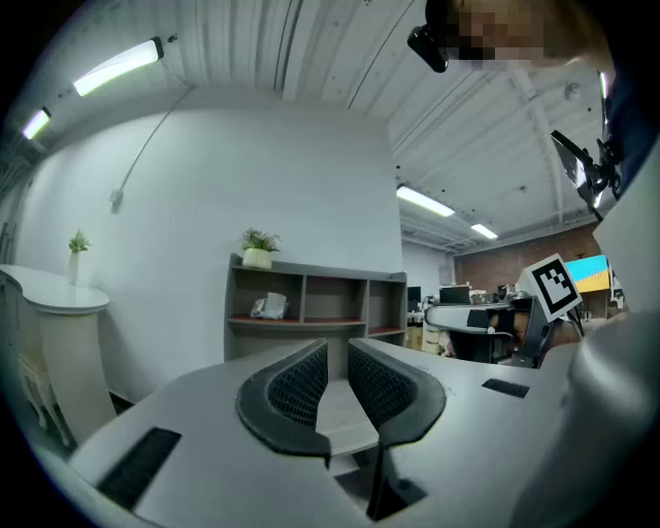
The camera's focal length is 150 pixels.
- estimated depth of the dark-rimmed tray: not in frame
